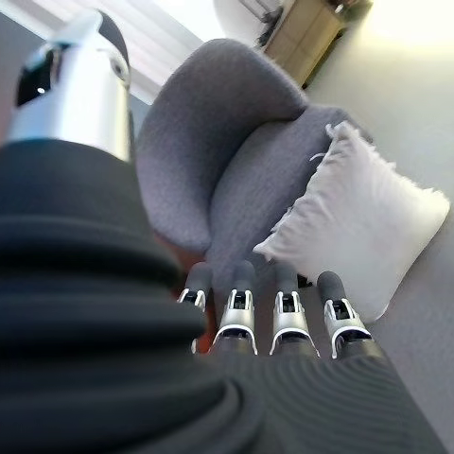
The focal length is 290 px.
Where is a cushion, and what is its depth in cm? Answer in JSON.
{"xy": [362, 222], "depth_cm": 72.0}
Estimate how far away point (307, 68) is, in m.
2.029
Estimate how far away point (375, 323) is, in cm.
84.3
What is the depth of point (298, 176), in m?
0.824
